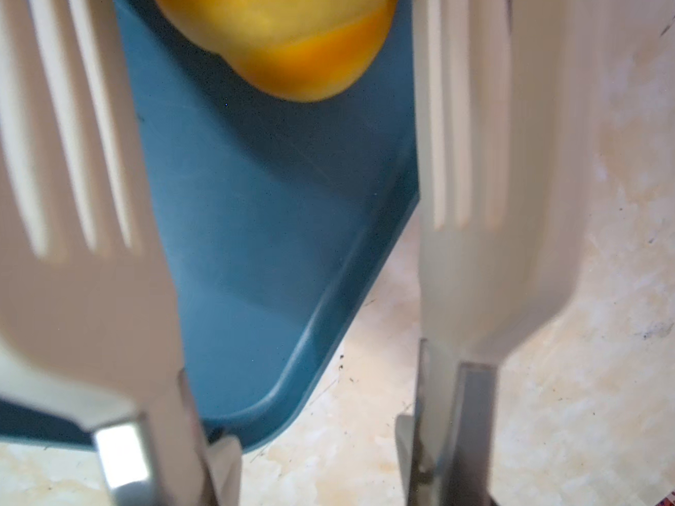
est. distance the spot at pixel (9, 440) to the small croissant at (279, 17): 147 millimeters
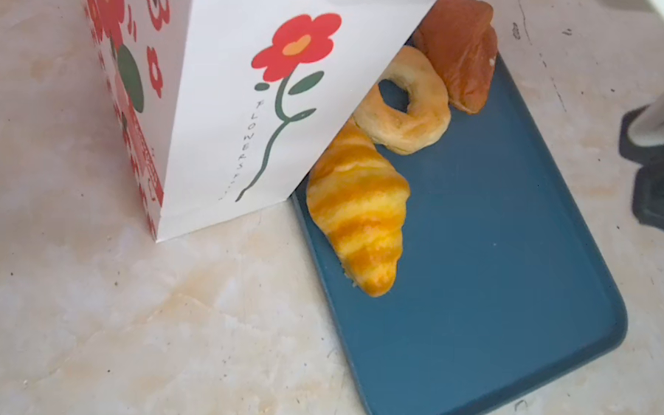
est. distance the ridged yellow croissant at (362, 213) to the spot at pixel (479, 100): 187 millimeters
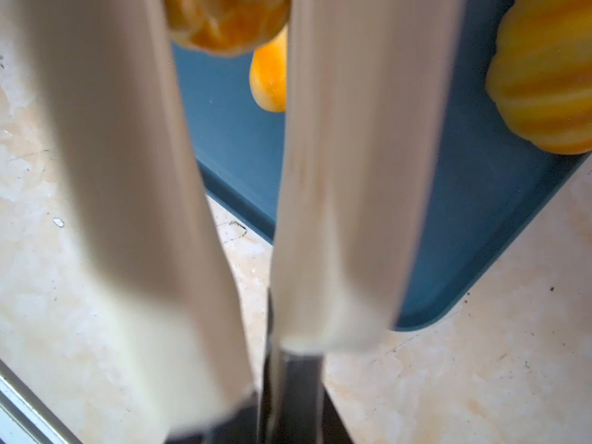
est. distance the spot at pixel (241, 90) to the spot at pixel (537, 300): 236 millimeters
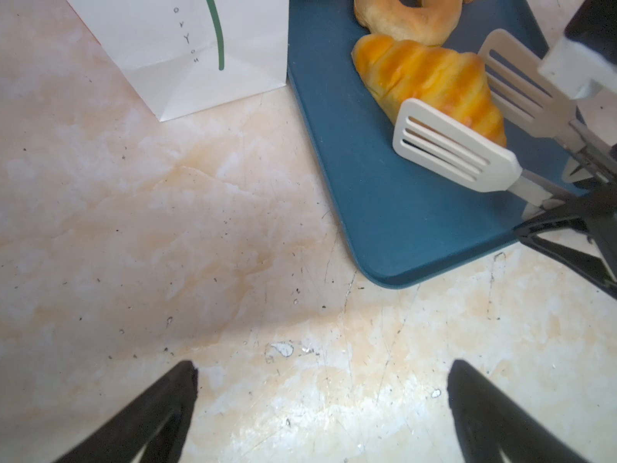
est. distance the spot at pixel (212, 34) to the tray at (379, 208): 163 millimeters
